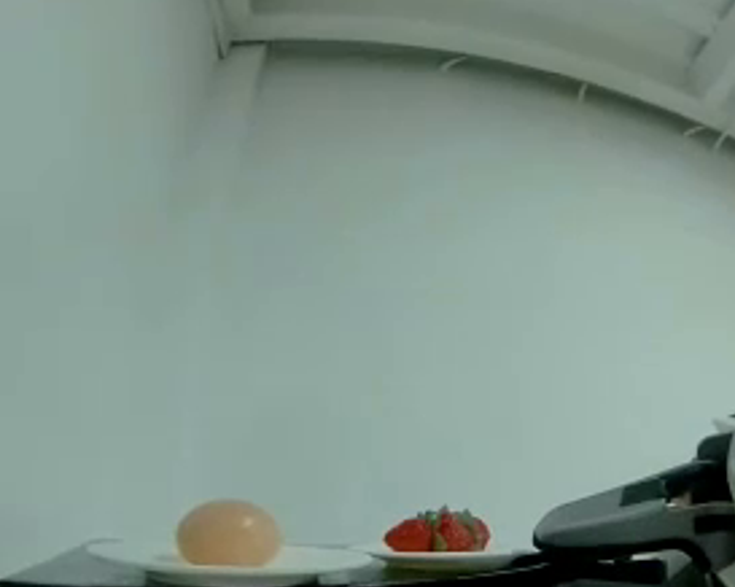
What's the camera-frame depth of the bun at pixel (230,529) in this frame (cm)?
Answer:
That's 17.4 cm.
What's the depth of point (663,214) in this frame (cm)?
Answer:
That's 139.7 cm.
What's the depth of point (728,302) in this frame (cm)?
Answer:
That's 124.5 cm.
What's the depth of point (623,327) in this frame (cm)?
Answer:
That's 114.0 cm.
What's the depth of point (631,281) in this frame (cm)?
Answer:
That's 122.6 cm.
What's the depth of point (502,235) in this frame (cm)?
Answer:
That's 125.0 cm.
